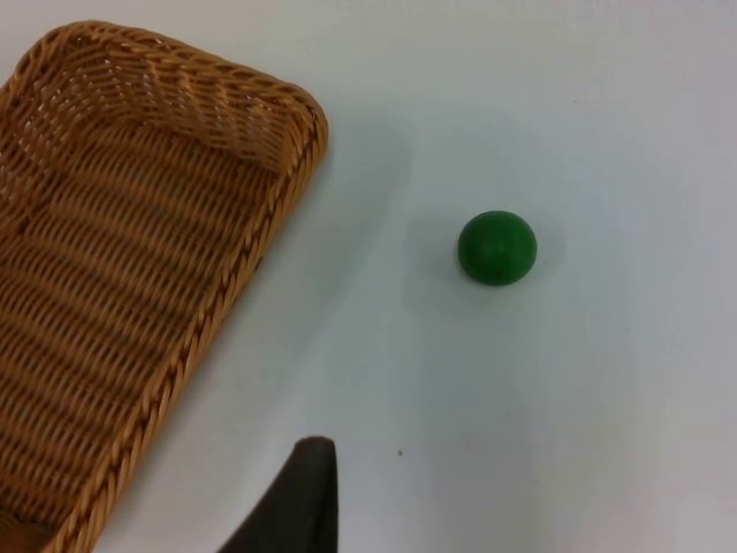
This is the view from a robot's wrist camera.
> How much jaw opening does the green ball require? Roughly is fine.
Approximately 4 centimetres
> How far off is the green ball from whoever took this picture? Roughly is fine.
Approximately 38 centimetres
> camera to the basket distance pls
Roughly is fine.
Approximately 39 centimetres
